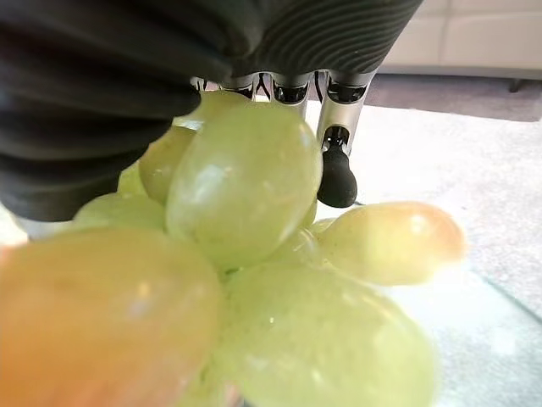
The point at x=327, y=311 sits 8.2 cm from the camera.
The vector from the point at x=213, y=339 to the point at x=327, y=311 has a length of 3.7 cm.
The point at x=218, y=182 lies at roughly 6.6 cm from the camera.
In terms of distance to the camera, between the point at x=179, y=34 and the point at x=213, y=339 the larger belongs to the point at x=213, y=339.
The point at x=79, y=229 appears at a camera distance of 7.3 cm.
The z-distance from the camera to the point at x=160, y=244 is 7.8 cm.
The camera's distance to the point at x=323, y=297 comes out to 8.3 cm.
